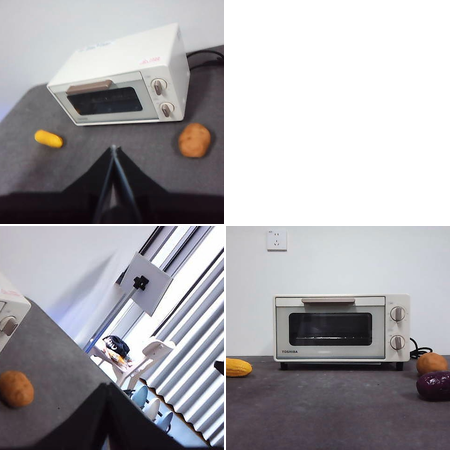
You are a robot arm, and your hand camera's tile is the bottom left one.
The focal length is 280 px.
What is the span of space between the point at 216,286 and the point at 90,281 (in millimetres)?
2023

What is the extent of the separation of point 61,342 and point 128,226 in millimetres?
734

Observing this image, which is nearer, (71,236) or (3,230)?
(3,230)

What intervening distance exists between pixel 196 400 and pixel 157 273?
7.950ft

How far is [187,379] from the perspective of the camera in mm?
3414

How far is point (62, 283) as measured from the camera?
1.320 metres

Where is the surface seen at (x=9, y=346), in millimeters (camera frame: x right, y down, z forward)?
(-284, 25, 789)

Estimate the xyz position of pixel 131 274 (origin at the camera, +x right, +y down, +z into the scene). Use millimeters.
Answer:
(100, -335, 1493)

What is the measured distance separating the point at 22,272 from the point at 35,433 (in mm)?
681

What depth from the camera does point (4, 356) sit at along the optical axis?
0.742 m

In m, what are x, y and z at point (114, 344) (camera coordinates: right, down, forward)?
(0.023, 0.048, 2.288)

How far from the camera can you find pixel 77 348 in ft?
3.569

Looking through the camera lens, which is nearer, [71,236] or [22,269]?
[22,269]

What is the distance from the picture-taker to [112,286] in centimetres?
173.2

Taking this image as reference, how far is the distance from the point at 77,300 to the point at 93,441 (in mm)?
1474

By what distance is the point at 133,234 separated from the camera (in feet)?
4.918

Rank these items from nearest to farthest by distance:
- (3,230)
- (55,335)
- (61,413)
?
1. (61,413)
2. (3,230)
3. (55,335)

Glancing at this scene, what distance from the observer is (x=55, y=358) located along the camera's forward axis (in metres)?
0.907

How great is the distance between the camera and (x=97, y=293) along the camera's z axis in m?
1.647

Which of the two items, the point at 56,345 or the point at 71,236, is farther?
the point at 71,236

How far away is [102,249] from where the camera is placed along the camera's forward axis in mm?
1372

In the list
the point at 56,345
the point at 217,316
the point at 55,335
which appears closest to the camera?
the point at 56,345

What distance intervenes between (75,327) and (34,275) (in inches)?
24.80
